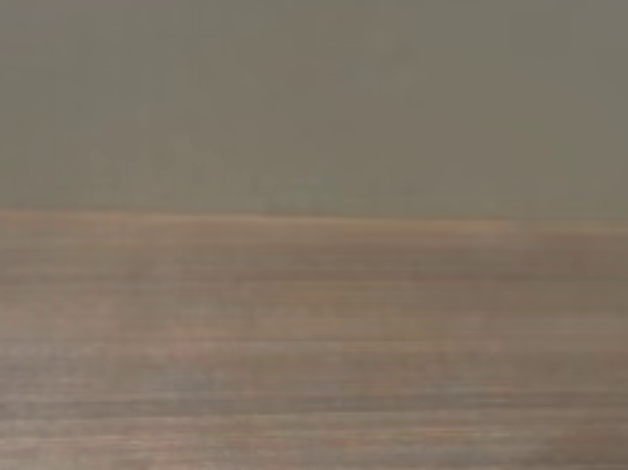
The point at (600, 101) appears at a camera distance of 59.0 centimeters.
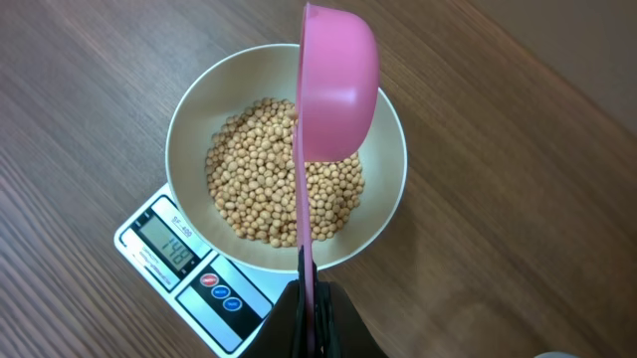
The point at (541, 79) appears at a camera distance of 39.4 centimeters.
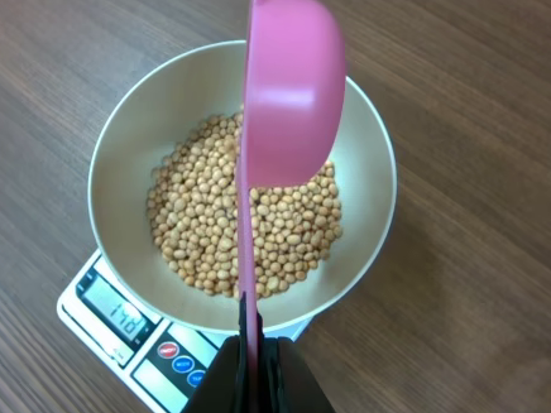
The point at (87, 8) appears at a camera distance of 38.6 centimeters.
